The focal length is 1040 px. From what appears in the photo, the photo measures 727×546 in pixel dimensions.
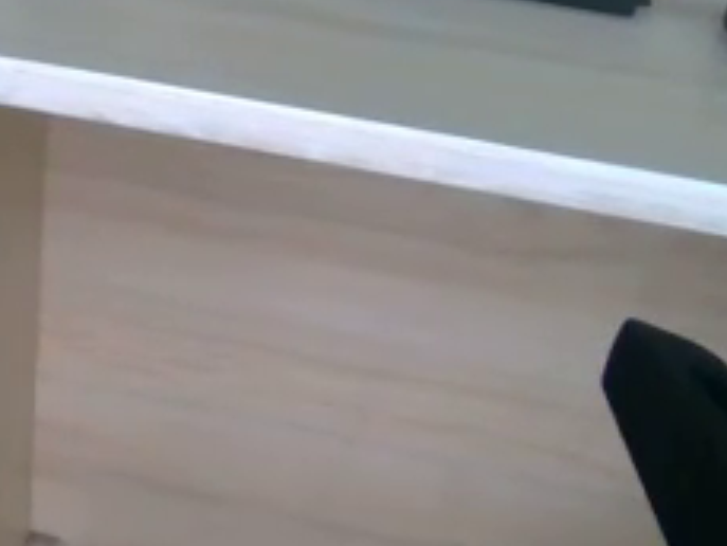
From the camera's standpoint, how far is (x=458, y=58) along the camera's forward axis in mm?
459

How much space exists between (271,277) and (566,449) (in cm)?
31.5

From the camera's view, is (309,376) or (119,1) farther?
(309,376)

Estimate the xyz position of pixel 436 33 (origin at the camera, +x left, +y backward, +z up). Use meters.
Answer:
(-0.028, -0.484, 0.104)

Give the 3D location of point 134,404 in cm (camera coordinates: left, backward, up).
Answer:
(22.2, -97.5, -12.7)

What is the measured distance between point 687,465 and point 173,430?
0.906 meters

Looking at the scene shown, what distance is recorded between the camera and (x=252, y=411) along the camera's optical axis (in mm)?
975

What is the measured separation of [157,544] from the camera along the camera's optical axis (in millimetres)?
1061

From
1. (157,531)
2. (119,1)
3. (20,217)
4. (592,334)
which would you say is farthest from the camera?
(157,531)

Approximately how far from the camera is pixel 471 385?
37.71 inches

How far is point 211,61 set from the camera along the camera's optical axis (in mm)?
400

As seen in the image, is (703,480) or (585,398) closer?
(703,480)

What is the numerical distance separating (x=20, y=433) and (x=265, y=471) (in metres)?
0.244

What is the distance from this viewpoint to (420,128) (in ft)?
1.249

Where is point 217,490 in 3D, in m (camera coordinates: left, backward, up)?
(0.149, -1.023, -0.219)

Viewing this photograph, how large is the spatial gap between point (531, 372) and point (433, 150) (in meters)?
0.597

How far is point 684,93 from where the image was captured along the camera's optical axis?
0.470 m

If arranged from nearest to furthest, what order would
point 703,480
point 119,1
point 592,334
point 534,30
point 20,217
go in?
1. point 703,480
2. point 119,1
3. point 534,30
4. point 20,217
5. point 592,334

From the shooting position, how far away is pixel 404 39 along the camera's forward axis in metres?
0.468

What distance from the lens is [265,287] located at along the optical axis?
0.913 meters

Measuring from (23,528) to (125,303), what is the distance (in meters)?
0.310

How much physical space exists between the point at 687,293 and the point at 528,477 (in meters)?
0.221

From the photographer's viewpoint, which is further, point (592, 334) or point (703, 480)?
point (592, 334)
